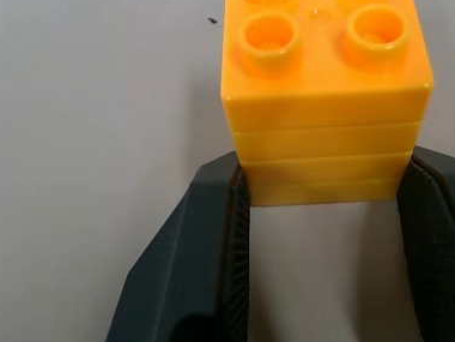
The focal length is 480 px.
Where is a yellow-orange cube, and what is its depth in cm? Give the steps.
Position in the image: (326, 77)
Opposite edges: (222, 76), (431, 67)
Apparent span = √((431 − 222)² + (76 − 67)²) = 209 px
True span ≈ 3.3 cm
Depth = focal length × true span ÷ apparent span = 480 × 3.3 ÷ 209 = 7.6 cm
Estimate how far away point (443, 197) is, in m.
0.08
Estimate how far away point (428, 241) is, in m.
0.08
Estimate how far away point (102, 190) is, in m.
0.10
